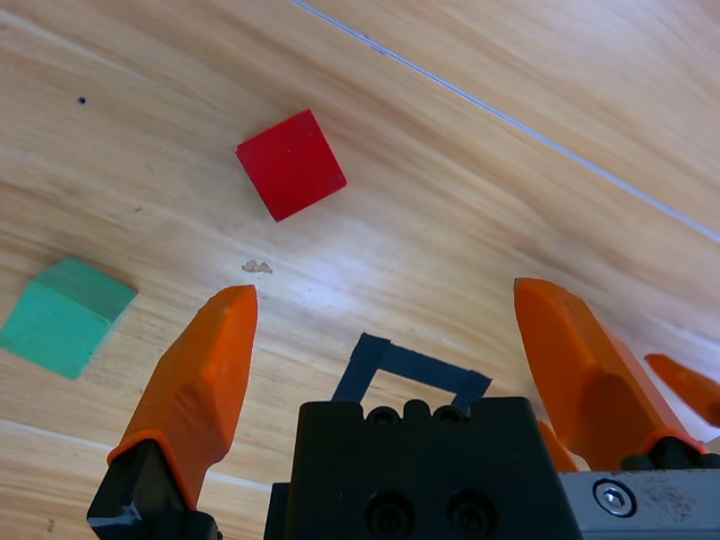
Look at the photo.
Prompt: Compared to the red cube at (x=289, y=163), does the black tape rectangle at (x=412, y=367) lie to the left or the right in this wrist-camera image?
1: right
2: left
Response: 1

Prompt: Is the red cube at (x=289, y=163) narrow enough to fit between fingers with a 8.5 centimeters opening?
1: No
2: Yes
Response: 2

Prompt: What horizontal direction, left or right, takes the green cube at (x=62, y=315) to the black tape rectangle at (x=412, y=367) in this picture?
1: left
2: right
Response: 2

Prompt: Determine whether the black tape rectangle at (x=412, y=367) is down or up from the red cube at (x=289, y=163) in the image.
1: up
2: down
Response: 2

